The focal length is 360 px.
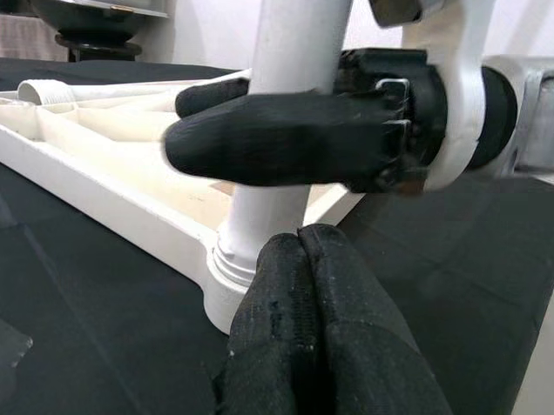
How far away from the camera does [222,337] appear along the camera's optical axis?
17.9 cm

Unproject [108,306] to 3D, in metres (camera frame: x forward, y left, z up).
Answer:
(0.187, 0.088, -0.052)

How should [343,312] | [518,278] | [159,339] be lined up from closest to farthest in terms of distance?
[343,312], [159,339], [518,278]

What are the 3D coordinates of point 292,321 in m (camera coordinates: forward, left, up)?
(0.061, -0.003, -0.019)

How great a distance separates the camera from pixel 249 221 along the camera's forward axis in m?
0.16

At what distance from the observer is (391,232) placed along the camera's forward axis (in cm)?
32.2

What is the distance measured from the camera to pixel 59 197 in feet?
0.87

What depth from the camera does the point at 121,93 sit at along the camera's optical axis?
1.282 ft

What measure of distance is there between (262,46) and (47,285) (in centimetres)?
16.8

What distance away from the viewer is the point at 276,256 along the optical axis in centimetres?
7.7

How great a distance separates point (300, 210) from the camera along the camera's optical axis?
0.518 feet

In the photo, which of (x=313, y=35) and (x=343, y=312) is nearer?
(x=343, y=312)

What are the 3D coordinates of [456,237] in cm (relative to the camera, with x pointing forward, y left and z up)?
(33.7, -17.1, -2.9)

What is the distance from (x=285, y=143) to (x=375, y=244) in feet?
0.73

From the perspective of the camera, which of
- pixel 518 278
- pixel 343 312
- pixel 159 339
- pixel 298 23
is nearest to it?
pixel 343 312

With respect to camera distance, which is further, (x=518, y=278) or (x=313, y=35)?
(x=518, y=278)

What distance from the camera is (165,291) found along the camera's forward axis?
0.20 metres

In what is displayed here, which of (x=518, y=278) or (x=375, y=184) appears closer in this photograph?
(x=375, y=184)

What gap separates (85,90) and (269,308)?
39.3cm

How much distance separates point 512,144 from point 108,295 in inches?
8.34

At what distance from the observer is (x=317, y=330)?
6.1 cm

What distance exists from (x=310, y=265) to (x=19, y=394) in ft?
0.45

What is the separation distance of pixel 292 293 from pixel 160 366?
0.12 metres
